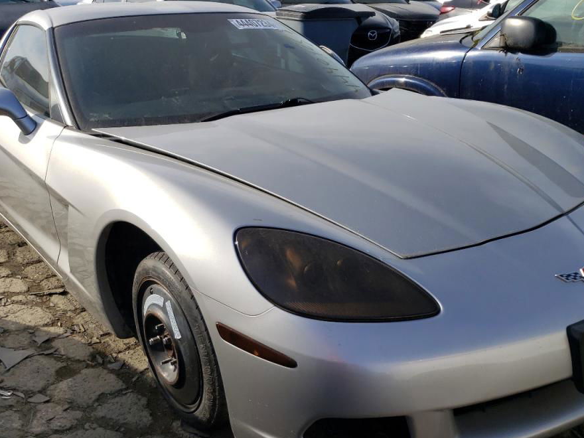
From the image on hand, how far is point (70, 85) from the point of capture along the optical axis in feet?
9.36

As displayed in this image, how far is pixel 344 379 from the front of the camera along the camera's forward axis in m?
1.67

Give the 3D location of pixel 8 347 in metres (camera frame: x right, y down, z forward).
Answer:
(-1.20, 0.54, 2.94)

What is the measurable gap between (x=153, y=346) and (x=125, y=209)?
485mm

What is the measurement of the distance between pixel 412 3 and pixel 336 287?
1012 centimetres

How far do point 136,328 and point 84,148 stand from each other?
2.24 feet

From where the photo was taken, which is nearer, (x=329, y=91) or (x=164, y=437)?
(x=164, y=437)

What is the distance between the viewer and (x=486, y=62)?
4.15 meters

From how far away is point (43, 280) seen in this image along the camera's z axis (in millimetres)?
3590

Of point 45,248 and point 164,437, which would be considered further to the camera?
point 45,248

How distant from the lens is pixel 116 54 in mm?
2996

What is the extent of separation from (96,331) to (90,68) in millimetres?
1129

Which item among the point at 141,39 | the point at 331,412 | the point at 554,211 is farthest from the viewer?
the point at 141,39

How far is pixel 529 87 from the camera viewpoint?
394cm

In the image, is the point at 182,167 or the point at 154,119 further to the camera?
the point at 154,119

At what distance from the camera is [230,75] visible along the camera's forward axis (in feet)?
10.0

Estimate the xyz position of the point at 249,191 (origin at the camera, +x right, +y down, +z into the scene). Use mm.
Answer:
(-126, -82, 2104)

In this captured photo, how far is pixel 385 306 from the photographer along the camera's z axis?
1.76 metres

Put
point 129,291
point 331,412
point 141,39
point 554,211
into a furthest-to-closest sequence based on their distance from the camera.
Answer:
point 141,39 → point 129,291 → point 554,211 → point 331,412

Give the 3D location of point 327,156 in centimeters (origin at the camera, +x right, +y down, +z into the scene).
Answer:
(12, -21, 235)

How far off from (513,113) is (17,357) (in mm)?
2329

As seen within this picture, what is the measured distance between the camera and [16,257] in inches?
153

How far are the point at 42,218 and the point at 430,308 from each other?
72.0 inches
